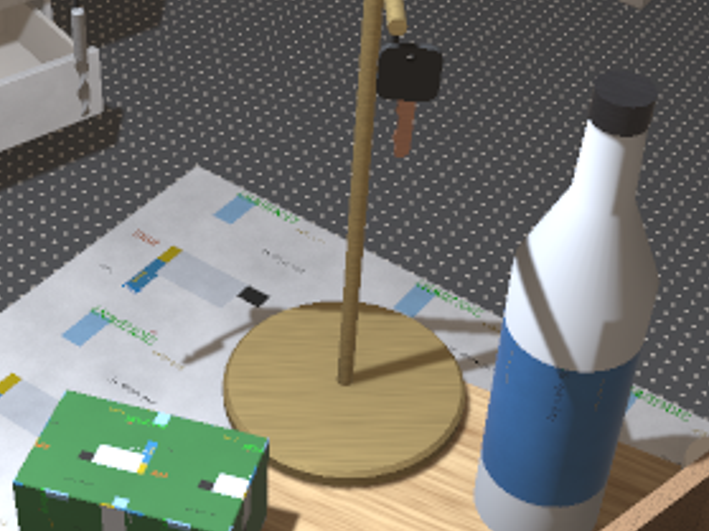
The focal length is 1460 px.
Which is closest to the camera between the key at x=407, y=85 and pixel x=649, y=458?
key at x=407, y=85
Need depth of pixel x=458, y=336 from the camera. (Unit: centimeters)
98.4
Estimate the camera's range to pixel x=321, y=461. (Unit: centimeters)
87.5
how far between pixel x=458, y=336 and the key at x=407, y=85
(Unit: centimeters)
38.6
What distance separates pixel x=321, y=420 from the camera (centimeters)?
90.0
